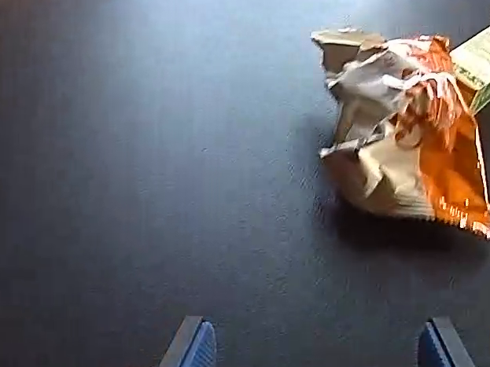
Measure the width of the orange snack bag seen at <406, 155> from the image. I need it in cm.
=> 7.3
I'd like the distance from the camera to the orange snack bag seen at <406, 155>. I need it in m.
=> 0.223
